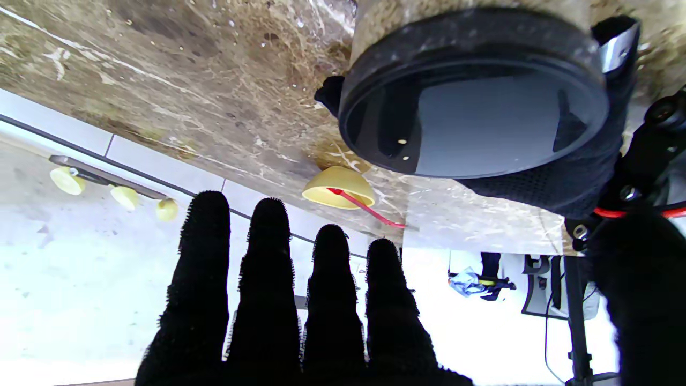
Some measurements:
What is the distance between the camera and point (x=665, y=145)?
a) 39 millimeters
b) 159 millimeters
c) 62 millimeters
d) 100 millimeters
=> b
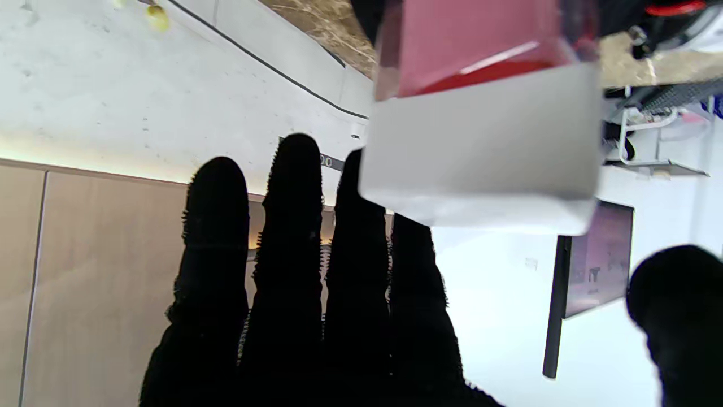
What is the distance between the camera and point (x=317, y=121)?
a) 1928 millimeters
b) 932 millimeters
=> b
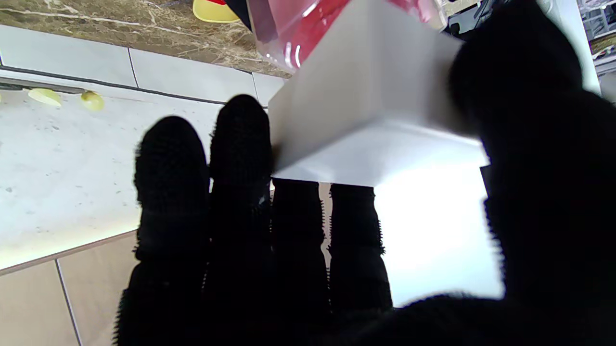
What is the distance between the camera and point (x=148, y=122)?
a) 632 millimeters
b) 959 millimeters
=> a
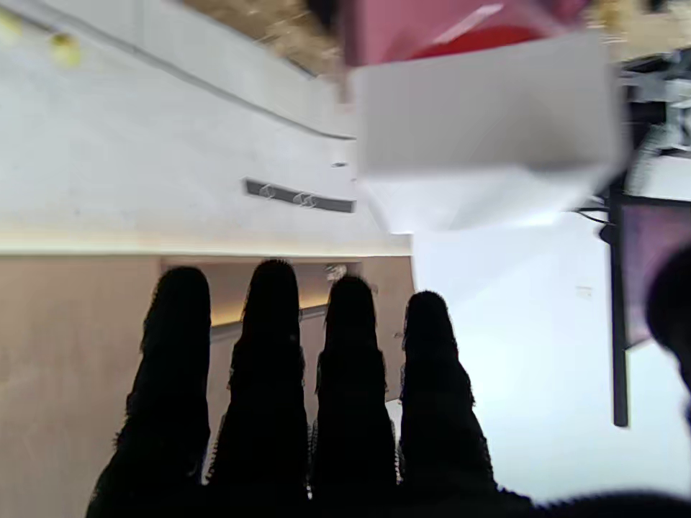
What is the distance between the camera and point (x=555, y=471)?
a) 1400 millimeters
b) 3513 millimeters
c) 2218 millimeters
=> c
